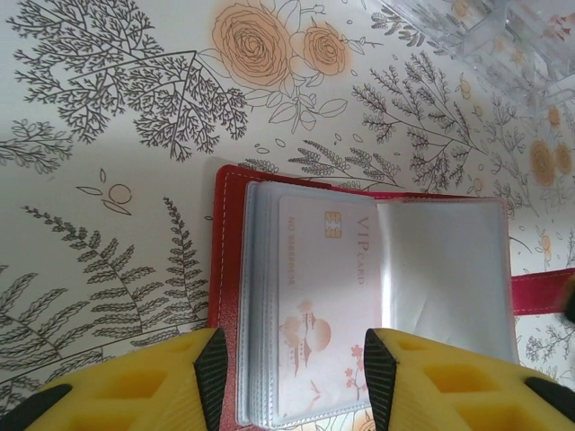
Prompt: Measure how far the point at x=365, y=311 and the floral counter @ x=108, y=224 are from each other. Answer in centimeters. Answer in a sentence.
Response: The distance separating the point at x=365, y=311 and the floral counter @ x=108, y=224 is roughly 11.2 centimeters.

Prompt: How far do you reckon the point at x=460, y=72 is from the point at x=370, y=255, in centimeters? Answer in a sentence.
Response: The distance of the point at x=460, y=72 from the point at x=370, y=255 is about 16.3 centimeters.

Prompt: Where along the depth axis is the floral counter @ x=108, y=224, counting from the camera, in centimeters? Answer in a sentence.
Response: The estimated depth of the floral counter @ x=108, y=224 from the camera is 12.3 centimeters.

Prompt: Checking: how far is the point at x=402, y=168 from my camera right now, in centimeters? Answer in a sentence.
Response: By my estimate, the point at x=402, y=168 is 20.2 centimeters from the camera.

